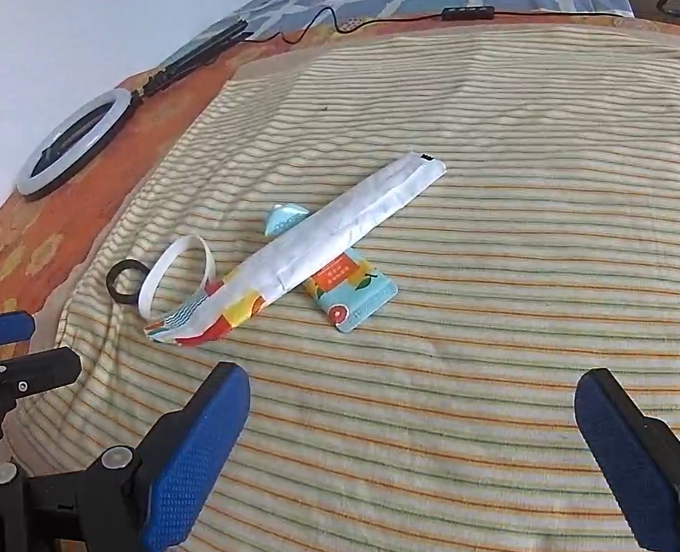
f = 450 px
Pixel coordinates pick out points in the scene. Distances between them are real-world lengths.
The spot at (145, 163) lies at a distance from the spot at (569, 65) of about 18 inches.
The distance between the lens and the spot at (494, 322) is 8 inches.
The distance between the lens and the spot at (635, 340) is 7 inches.
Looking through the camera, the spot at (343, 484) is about 7 inches away.
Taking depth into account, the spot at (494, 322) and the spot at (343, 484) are 4 inches apart.
